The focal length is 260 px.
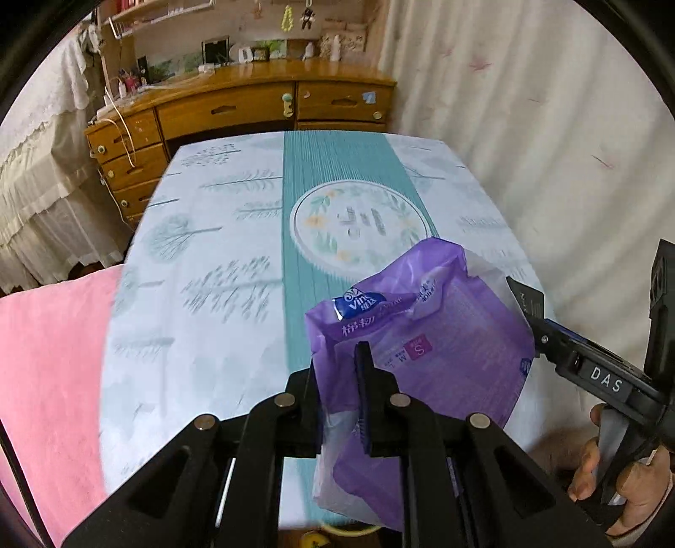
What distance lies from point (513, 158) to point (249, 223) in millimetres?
522

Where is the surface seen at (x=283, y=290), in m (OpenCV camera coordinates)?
(-0.060, 0.006, 0.294)

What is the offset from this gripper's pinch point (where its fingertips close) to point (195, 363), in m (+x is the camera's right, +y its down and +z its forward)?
(-0.148, 0.048, 0.106)

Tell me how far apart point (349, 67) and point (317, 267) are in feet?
3.09

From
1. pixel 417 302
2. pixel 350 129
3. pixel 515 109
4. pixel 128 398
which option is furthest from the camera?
pixel 350 129

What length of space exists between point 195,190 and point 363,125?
708mm

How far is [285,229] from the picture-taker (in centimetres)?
34.2

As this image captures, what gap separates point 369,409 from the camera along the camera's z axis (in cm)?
7.3

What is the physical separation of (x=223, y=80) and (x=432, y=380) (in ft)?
3.24

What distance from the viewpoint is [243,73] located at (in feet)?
2.14

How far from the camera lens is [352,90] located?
701mm

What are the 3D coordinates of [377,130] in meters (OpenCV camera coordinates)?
(0.157, -0.583, 0.854)

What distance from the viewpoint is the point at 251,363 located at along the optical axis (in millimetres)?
246

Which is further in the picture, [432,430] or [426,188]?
[426,188]

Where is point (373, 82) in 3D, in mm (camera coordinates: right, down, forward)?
(125, -688, 681)

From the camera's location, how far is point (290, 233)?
0.34 m

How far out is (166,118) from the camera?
610mm

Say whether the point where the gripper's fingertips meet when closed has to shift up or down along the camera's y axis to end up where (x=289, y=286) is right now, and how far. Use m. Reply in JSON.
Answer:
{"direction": "up", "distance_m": 0.033}

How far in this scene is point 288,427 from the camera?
6.9cm

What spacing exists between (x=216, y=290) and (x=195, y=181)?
0.24 m

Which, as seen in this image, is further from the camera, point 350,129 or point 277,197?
point 350,129

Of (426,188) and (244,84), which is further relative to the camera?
(244,84)

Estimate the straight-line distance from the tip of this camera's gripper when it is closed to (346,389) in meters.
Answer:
0.03

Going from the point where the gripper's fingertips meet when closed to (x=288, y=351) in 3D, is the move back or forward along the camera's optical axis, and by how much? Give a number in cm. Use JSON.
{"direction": "forward", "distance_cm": 12.7}

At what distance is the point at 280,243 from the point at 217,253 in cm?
8.5

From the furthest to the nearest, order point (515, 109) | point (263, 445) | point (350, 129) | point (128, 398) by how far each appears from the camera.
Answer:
point (350, 129) → point (515, 109) → point (128, 398) → point (263, 445)

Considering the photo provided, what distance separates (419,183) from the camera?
0.44 meters
